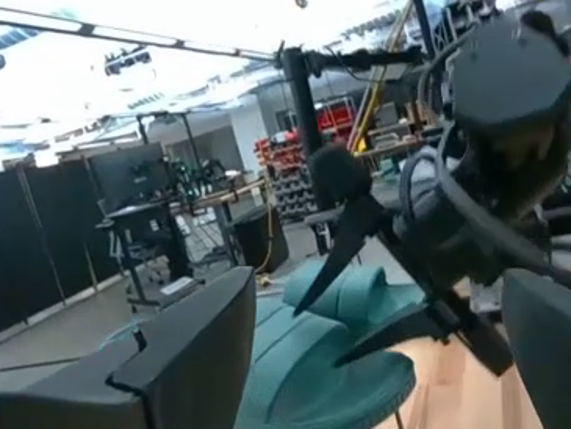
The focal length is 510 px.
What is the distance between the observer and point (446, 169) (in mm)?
286

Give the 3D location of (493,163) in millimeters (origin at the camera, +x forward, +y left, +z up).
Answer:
(279, -119, 29)

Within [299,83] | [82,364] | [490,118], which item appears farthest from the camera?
[299,83]

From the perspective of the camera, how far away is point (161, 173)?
459.2 cm

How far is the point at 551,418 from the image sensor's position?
0.08 metres

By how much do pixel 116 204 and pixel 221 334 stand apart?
15.754ft

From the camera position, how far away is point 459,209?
27.5 cm

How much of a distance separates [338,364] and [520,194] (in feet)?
0.53

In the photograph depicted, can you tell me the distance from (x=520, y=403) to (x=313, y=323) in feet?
0.94

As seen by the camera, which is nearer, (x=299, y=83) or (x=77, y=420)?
(x=77, y=420)

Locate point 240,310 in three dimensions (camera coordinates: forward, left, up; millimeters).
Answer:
(94, 8, -17)

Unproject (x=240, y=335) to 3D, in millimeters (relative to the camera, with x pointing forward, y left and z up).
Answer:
(95, 8, -22)

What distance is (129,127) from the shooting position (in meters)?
5.06

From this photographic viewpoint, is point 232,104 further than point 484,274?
Yes

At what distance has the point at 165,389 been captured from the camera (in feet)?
0.21

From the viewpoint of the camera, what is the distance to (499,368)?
306 millimetres

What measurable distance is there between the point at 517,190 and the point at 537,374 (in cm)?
22.7

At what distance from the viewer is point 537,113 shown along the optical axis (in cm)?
24.4

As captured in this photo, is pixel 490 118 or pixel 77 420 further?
pixel 490 118

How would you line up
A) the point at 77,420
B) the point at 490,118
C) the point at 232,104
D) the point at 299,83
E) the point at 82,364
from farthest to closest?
1. the point at 232,104
2. the point at 299,83
3. the point at 490,118
4. the point at 82,364
5. the point at 77,420

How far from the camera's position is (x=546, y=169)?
0.28 metres

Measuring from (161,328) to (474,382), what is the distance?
565 millimetres

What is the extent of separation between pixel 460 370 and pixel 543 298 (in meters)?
0.56
